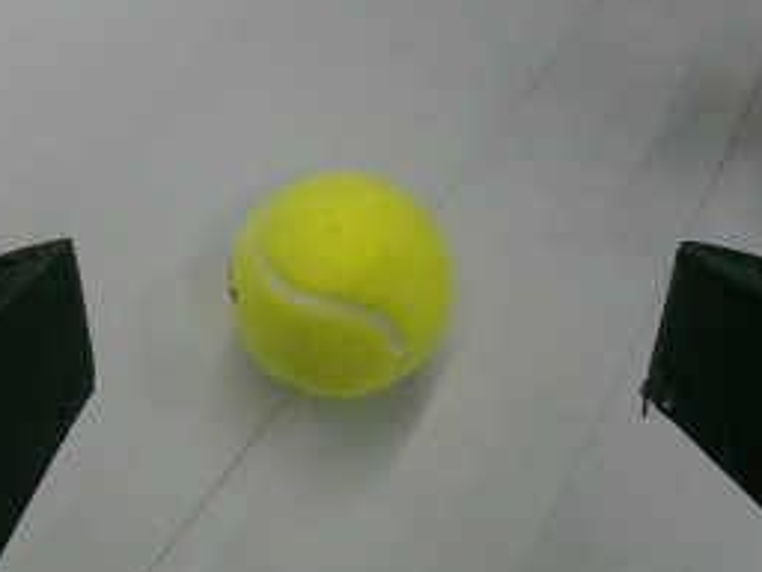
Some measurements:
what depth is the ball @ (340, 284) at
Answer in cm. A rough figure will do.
Approx. 17 centimeters
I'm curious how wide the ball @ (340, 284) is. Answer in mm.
Approx. 63 millimeters
